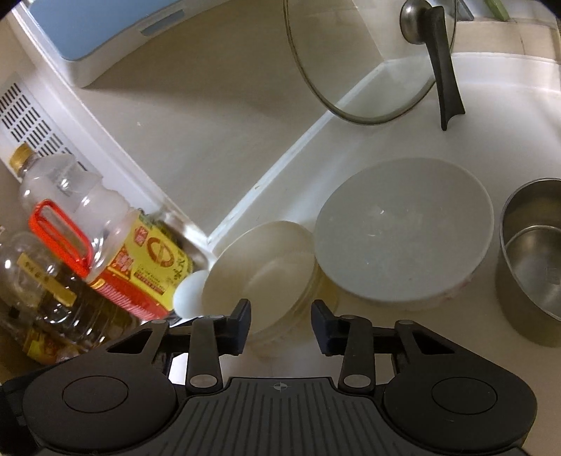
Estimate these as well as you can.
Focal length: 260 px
Q: In terms of distance from the camera, does the spot at (119, 342) exceed the spot at (82, 177)?
A: no
Q: Is the distance from the camera to the spot at (221, 187) smaller than the distance from the camera to the spot at (338, 246)?
A: no
Q: Tell me how far it is between the spot at (338, 246) and the spot at (82, 177). Measure in mm.
A: about 286mm
